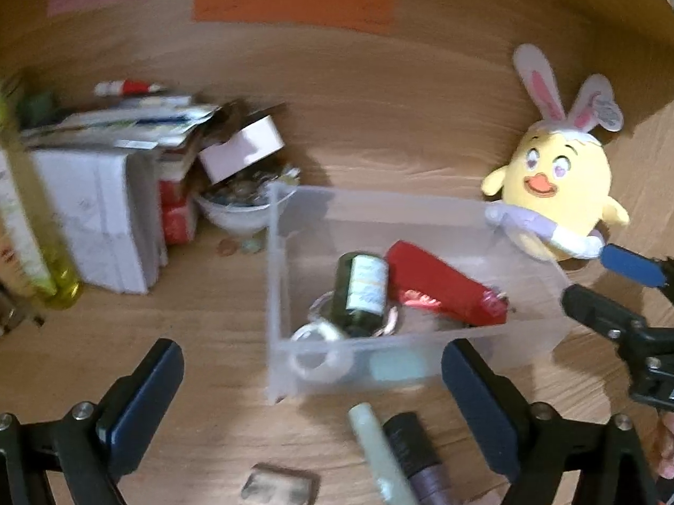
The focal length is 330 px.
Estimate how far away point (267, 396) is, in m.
0.207
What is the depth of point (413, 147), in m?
0.383
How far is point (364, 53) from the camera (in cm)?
30.1
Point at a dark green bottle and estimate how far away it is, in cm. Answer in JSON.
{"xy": [359, 304], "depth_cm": 22.4}
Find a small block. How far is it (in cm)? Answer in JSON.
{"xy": [270, 487], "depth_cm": 15.2}
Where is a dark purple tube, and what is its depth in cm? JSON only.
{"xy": [415, 453], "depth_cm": 15.9}
